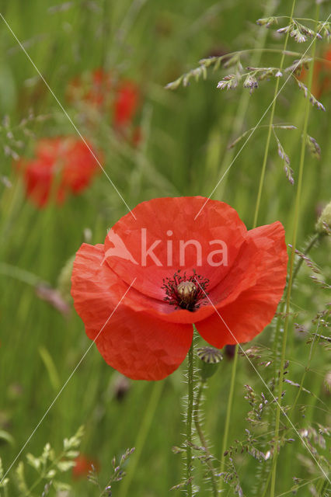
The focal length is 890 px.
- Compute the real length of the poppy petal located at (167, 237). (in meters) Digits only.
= 0.050
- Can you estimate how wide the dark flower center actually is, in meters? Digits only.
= 0.016
